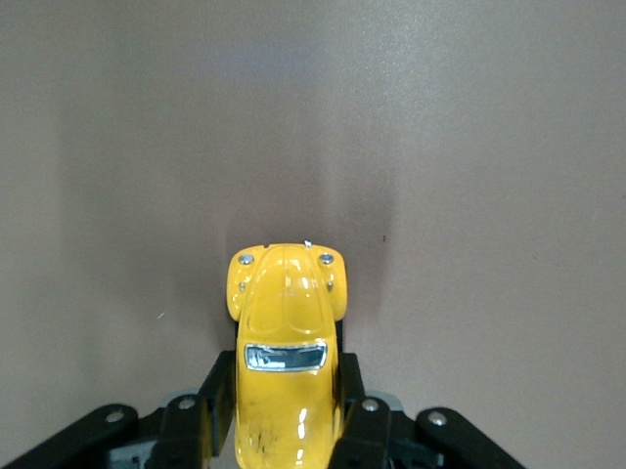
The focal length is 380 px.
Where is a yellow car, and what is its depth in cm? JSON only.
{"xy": [286, 288], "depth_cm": 13.6}
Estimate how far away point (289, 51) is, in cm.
15.2
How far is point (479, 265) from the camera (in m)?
0.16
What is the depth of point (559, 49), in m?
0.15
